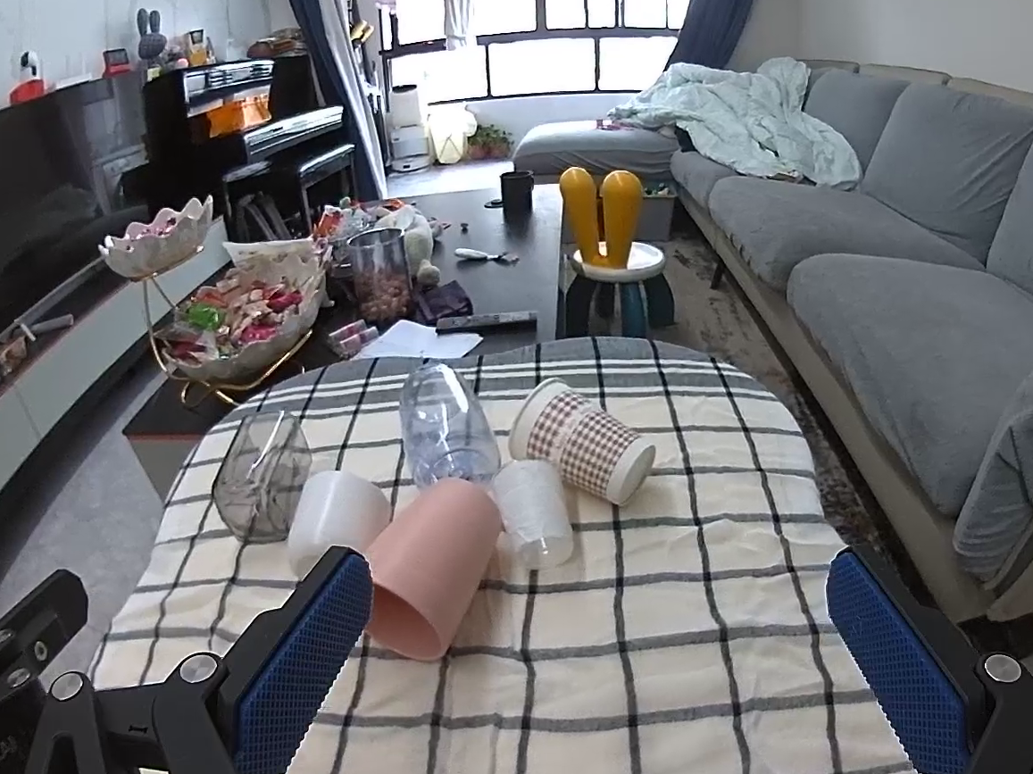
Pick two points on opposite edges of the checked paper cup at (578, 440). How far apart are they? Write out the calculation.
Actual size ≈ 10.2 cm
Edges: (520, 411), (646, 475)
Size in pixels = √((646 - 520)² + (475 - 411)²) = 141 px
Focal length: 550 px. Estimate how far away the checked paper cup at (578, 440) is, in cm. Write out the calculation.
Depth = focal length · actual size / size in pixels = 550 · 10.2 / 141 = 39.8 cm
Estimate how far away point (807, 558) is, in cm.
35.3
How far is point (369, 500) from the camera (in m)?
0.340
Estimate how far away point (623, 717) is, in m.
0.267
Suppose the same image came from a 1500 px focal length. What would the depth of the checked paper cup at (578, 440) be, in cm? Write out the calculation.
Depth = focal length · actual size / size in pixels = 1500 · 10.2 / 141 = 108.5 cm
